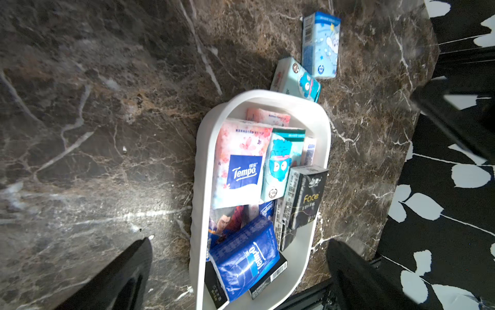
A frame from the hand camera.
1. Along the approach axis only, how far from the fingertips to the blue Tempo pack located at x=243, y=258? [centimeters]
Still 5.0 centimeters.
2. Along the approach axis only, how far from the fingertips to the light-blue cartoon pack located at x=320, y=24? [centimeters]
Still 20.4 centimeters.
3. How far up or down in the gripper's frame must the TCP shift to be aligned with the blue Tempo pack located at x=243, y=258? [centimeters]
The TCP, moving up or down in the tool frame to center on the blue Tempo pack located at x=243, y=258, needs to go 8.5 centimeters down.
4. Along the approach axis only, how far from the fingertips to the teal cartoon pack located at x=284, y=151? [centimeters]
Still 9.4 centimeters.
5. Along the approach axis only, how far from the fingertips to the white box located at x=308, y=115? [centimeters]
Still 13.6 centimeters.
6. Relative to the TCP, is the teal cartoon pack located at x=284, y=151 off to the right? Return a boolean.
True
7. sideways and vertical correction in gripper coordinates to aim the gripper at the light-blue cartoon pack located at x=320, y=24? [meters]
The in-plane displacement from the gripper axis to the light-blue cartoon pack located at x=320, y=24 amounts to 0.099 meters right and 0.122 meters up.
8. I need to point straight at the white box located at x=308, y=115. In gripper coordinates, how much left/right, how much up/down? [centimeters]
The sideways and vertical offset from the gripper's axis to the white box located at x=308, y=115 is 7.6 centimeters right and 3.0 centimeters up.
